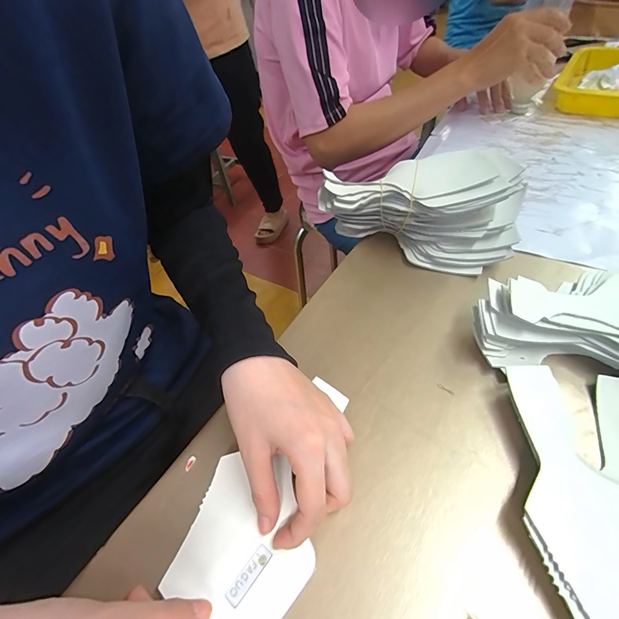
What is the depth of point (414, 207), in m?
0.358
